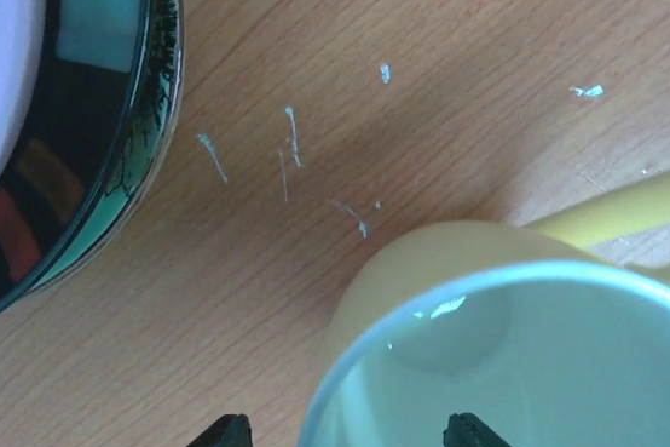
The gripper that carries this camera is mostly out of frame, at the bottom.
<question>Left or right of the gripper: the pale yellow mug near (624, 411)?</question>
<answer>The answer is right.</answer>
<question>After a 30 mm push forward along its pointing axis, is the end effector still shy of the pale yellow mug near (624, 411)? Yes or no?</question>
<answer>No.</answer>
